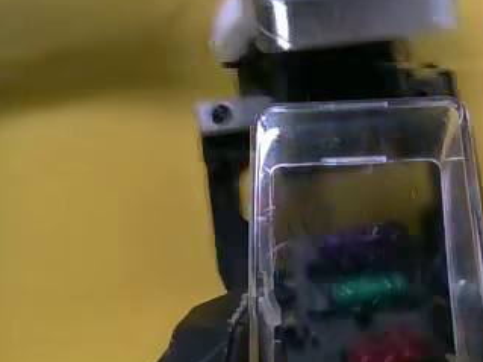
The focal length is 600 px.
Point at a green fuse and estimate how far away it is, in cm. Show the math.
Position in the image: (374, 288)
Edges: (332, 294), (407, 286)
Span in the image = sqrt((407 - 332)^2 + (294 - 286)^2) = 75 px
True span: about 1.3 cm
Depth = focal length * true span / span in the image = 600 * 1.3 / 75 = 10.4 cm
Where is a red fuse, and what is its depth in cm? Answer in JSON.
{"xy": [391, 353], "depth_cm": 10.0}
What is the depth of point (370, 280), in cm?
10.4
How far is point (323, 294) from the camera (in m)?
0.104
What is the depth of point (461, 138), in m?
0.105
